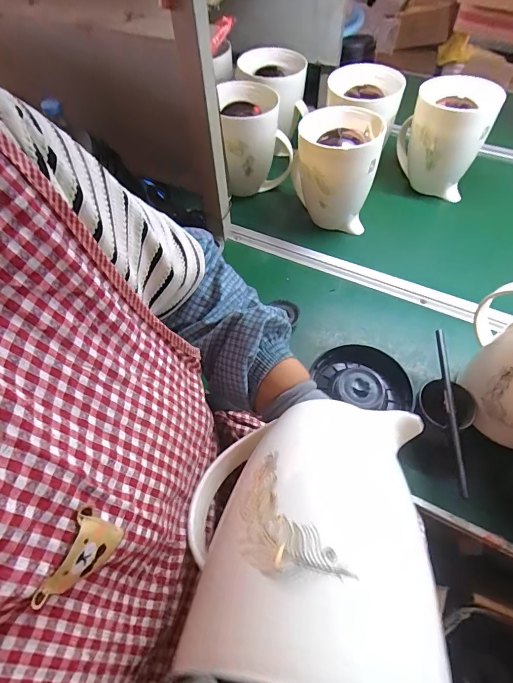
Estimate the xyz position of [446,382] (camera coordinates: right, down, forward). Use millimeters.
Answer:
(260, 56, 519)

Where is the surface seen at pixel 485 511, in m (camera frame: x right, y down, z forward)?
(0.321, 0.238, 0.531)

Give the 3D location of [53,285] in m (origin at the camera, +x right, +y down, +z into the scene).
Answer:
(-0.115, -0.032, 0.215)

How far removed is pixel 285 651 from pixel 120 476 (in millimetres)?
126

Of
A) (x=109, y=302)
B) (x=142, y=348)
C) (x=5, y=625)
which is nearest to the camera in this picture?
(x=5, y=625)

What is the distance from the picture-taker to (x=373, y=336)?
25.10 inches

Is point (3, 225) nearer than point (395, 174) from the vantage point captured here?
Yes

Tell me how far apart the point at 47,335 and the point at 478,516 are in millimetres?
585

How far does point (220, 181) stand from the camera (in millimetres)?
688

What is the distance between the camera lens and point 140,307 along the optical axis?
27.9 cm

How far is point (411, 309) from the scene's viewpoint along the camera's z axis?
26.21 inches

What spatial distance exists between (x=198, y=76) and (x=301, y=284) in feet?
1.179

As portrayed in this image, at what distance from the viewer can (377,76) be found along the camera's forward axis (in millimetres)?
709

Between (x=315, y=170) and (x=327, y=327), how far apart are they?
28.1cm

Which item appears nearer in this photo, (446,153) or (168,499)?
(168,499)

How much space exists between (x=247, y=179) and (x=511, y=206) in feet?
1.774

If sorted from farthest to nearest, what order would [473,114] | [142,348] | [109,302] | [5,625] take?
[473,114], [142,348], [109,302], [5,625]

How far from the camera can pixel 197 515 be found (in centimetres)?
32.7

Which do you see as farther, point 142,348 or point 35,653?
point 142,348

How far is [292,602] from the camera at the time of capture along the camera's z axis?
0.185 m

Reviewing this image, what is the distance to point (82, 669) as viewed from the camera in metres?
0.202

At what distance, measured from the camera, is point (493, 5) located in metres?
1.132

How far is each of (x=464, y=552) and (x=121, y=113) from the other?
2.928 ft
